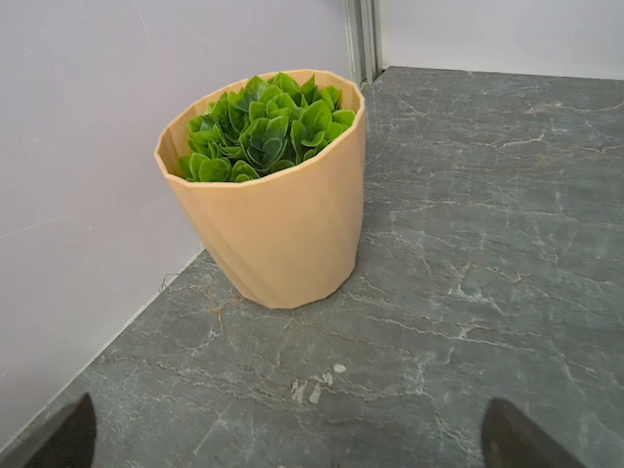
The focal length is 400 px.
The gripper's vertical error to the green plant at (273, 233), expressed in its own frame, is 30 mm down.
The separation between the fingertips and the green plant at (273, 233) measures 140 mm.
